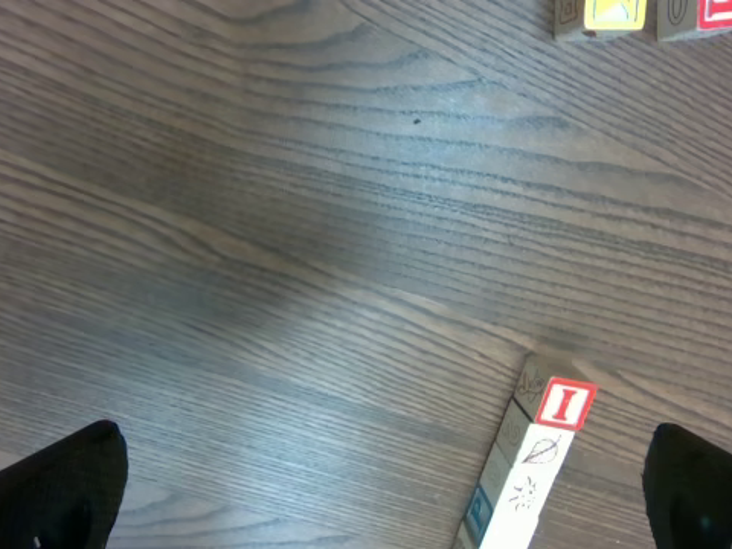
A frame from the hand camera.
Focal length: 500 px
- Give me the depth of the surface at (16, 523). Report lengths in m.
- 0.065m
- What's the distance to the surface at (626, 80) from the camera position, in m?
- 0.260m
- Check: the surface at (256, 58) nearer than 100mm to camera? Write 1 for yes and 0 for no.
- 0
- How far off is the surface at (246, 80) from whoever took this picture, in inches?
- 9.5in
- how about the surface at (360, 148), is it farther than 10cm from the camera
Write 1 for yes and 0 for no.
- 1
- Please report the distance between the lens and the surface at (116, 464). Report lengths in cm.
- 8.8cm
